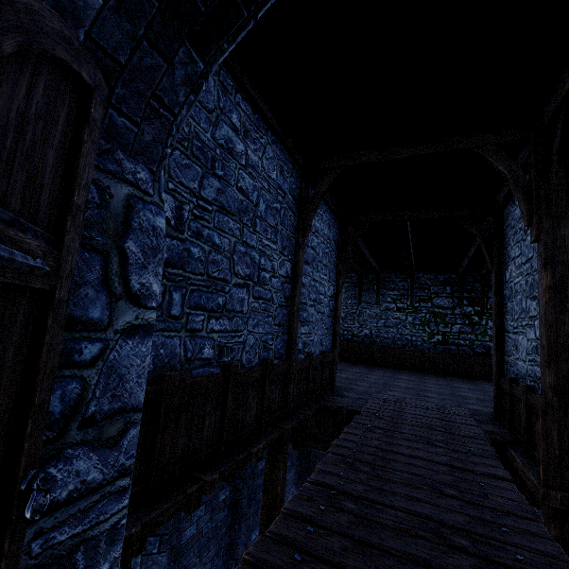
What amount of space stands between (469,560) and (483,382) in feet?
43.6

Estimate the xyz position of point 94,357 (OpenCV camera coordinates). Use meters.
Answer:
(-0.88, 0.34, 1.40)

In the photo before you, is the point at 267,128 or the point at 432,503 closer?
the point at 432,503

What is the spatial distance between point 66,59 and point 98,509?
187 centimetres

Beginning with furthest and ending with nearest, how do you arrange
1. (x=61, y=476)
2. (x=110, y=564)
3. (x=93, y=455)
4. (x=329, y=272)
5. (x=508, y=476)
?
(x=329, y=272) → (x=508, y=476) → (x=110, y=564) → (x=93, y=455) → (x=61, y=476)

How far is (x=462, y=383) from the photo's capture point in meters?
12.2

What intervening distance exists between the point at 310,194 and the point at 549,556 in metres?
6.05

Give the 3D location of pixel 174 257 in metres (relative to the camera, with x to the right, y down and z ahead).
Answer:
(-1.12, -0.28, 3.05)

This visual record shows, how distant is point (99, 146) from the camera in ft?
4.57

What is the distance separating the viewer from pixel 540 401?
401 centimetres

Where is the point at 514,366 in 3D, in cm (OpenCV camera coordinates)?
(457, 162, 608)

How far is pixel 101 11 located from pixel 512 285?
7.57m

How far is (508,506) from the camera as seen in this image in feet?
9.43

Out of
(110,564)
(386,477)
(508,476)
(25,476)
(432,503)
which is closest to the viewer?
(25,476)

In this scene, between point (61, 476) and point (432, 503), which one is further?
point (432, 503)

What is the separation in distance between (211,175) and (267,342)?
2717 millimetres

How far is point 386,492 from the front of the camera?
9.52 ft

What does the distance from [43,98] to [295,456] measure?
10.2m

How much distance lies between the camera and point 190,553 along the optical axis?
16.6 ft

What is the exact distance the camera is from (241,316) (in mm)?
4217

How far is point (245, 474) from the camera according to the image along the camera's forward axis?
6337 mm

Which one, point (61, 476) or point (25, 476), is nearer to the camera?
point (25, 476)

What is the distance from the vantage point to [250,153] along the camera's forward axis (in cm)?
431
